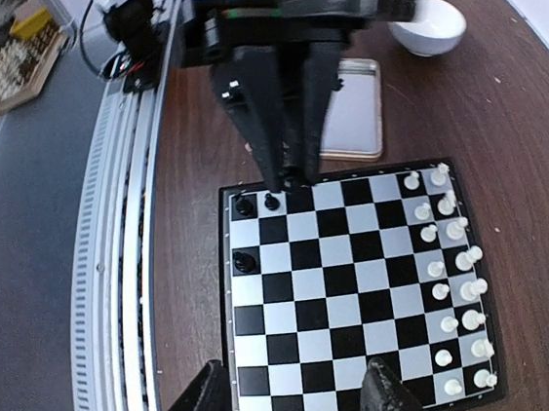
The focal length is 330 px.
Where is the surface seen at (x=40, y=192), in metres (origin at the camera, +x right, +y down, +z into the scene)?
(-0.396, -0.020, 0.464)

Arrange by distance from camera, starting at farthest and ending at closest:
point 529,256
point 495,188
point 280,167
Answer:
point 495,188 > point 529,256 > point 280,167

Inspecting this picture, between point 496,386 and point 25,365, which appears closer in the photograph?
point 496,386

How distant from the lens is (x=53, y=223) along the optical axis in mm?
432

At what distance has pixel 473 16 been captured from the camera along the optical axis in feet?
1.55

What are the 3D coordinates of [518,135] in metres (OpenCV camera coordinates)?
(0.335, -0.095, 0.363)

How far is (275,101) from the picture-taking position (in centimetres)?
15.3

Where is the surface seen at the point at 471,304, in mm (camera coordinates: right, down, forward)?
(198, 102, 284)

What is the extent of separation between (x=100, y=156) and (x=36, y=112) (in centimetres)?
28.4

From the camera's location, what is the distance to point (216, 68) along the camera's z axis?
17.5 centimetres

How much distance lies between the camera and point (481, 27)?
0.46 meters

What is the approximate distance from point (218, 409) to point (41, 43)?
39.10 inches

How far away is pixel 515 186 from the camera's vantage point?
338 millimetres

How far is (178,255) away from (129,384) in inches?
6.72

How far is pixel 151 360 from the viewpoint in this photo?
33.4 centimetres

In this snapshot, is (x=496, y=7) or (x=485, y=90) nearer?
(x=485, y=90)

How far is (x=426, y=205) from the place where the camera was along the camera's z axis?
0.32m

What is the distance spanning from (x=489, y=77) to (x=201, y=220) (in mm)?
471

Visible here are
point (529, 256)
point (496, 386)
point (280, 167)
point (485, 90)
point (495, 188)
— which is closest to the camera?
point (280, 167)

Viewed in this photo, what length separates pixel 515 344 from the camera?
270mm

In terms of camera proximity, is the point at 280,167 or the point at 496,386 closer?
the point at 280,167

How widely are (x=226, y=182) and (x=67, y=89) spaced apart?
0.45m

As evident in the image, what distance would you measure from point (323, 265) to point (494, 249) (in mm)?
200
